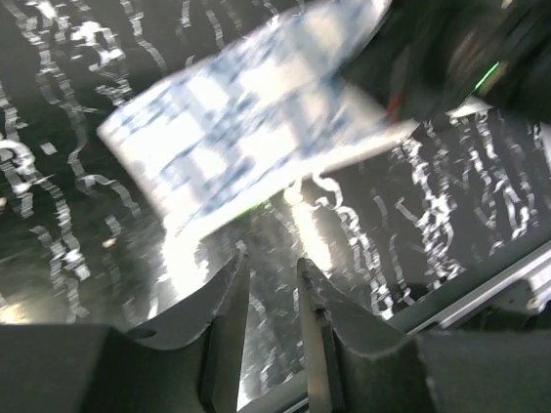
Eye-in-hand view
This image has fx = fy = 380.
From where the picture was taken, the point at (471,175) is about 0.52 m away.
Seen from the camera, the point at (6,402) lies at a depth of 0.03 m.
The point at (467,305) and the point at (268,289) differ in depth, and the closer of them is the point at (268,289).
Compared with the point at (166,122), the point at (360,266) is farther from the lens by 0.10 m.
